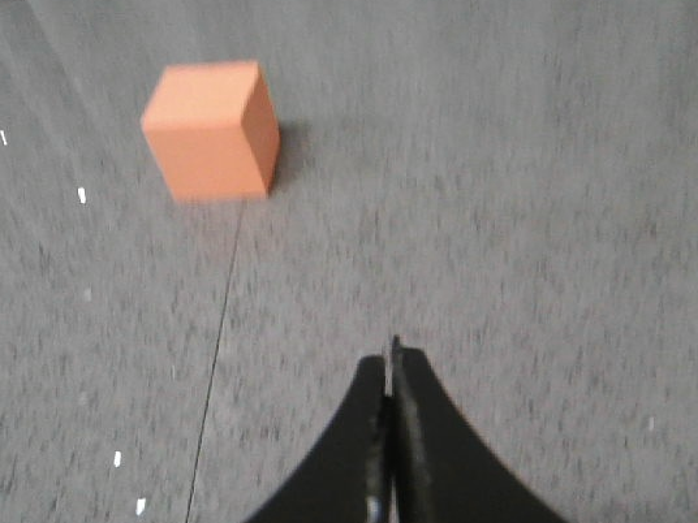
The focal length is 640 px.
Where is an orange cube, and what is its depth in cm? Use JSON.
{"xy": [210, 126], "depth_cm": 36.6}
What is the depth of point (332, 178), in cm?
41.0
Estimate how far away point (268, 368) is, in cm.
31.6
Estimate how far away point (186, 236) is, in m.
0.39
